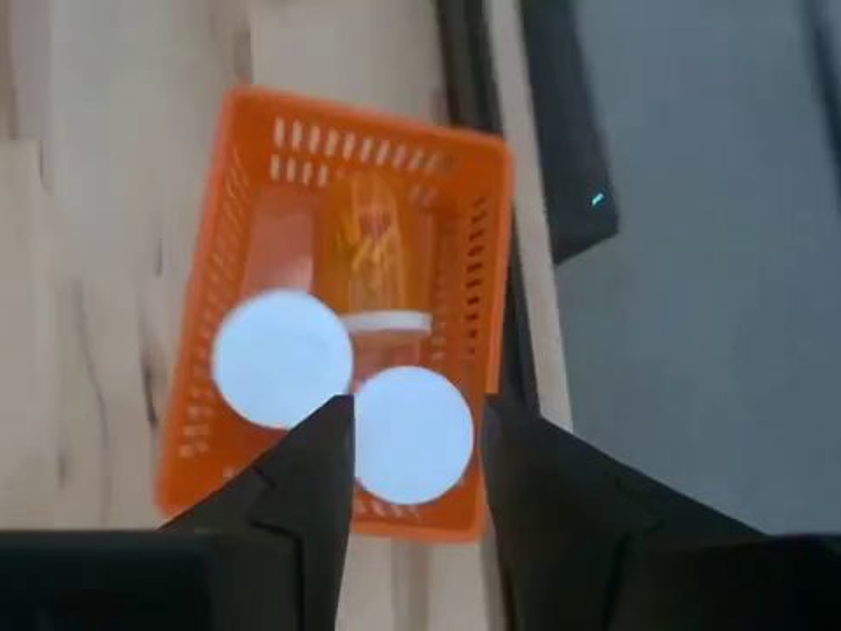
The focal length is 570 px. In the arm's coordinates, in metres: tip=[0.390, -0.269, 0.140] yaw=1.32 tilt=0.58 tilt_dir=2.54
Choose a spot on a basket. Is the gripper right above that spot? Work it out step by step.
Basket: at (295, 141)
Going straight down, the gripper lands at: (316, 420)
Gap right in the picture: about -0.016 m
Gap up in the picture: about 0.111 m
Picture right, in the arm's axes = (cos(yaw), sin(yaw)) = (cos(1.32), sin(1.32)) = (0.248, 0.969)
Picture up, in the arm's axes = (-sin(yaw), cos(yaw)) = (-0.969, 0.248)
Move = gap right * picture right + gap up * picture up = -0.016 * (0.248, 0.969) + 0.111 * (-0.969, 0.248) = (-0.112, 0.012) m
Goal = tip + move = (0.390, -0.269) + (-0.112, 0.012) = (0.278, -0.257) m
Length of the move = sqrt((-0.112)^2 + 0.012^2) = 0.113 m
Lined up (within 0.02 m)? 0.113 >= 0.02, so no
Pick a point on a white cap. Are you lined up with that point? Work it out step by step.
White cap: at (282, 358)
Going straight down, the gripper lands at: (316, 420)
Gap right in the picture: about -0.020 m
Gap up in the picture: about 0.020 m
Picture right, in the arm's axes = (cos(yaw), sin(yaw)) = (cos(1.32), sin(1.32)) = (0.248, 0.969)
Picture up, in the arm's axes = (-sin(yaw), cos(yaw)) = (-0.969, 0.248)
Move = gap right * picture right + gap up * picture up = -0.020 * (0.248, 0.969) + 0.020 * (-0.969, 0.248) = (-0.024, -0.014) m
Goal = tip + move = (0.390, -0.269) + (-0.024, -0.014) = (0.366, -0.283) m
Length of the move = sqrt((-0.024)^2 + (-0.014)^2) = 0.028 m
Lined up (within 0.02 m)? 0.028 >= 0.02, so no
